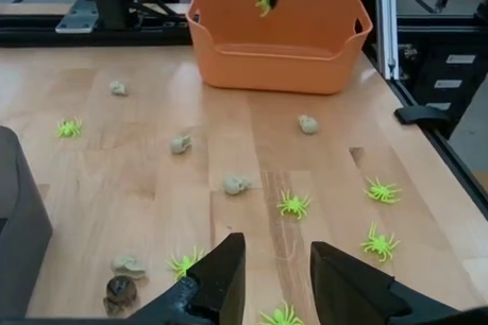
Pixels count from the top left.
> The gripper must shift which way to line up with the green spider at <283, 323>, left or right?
Right, as far as I can tell.
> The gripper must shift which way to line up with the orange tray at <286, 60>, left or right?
Right, as far as I can tell.
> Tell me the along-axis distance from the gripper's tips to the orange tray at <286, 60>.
319 mm from the fingertips.
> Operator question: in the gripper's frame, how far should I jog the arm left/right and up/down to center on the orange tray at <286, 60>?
You'd move 35 mm right and 66 mm up.
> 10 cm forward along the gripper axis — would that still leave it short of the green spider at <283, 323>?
Nope
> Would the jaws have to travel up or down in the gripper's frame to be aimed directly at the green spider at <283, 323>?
The gripper should go down.
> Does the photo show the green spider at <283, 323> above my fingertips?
Nope.
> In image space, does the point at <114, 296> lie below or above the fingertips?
The point at <114, 296> appears below the fingertips in the photo.
